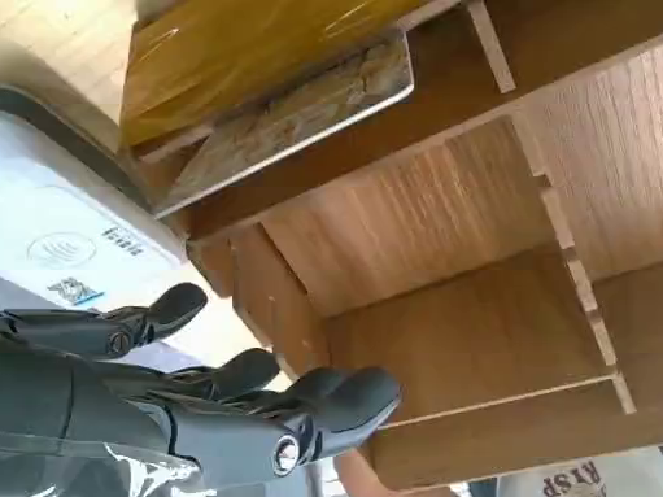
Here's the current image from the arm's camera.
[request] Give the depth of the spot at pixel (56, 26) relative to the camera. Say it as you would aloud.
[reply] seven inches
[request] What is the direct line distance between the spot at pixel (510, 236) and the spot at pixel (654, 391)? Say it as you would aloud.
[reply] three inches
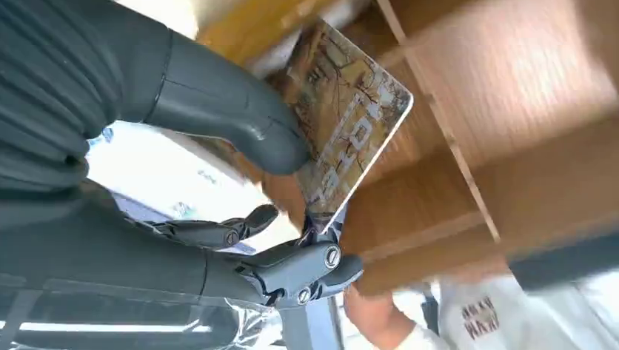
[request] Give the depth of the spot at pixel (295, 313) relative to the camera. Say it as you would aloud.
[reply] forty-nine inches
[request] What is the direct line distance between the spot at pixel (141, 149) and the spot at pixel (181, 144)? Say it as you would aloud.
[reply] one inch
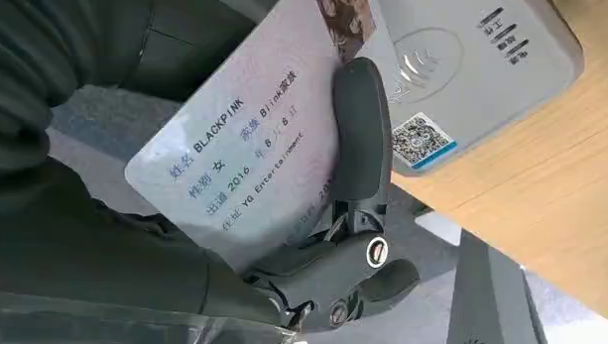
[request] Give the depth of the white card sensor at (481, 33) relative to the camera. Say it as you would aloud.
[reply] five inches
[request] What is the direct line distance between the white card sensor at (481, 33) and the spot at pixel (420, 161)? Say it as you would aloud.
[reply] two inches
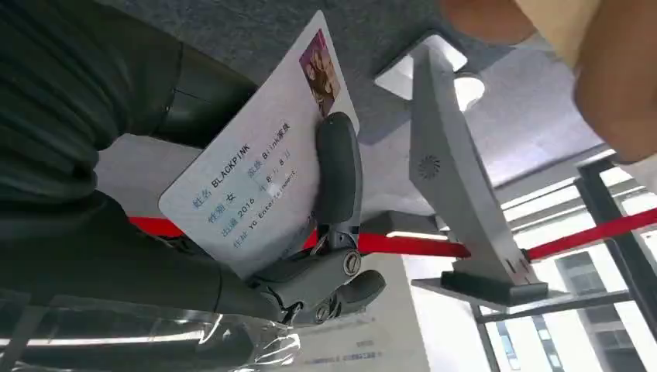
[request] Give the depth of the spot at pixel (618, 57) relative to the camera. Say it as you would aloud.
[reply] fourteen inches
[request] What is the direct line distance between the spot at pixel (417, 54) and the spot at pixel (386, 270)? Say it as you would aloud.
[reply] eighty-five inches
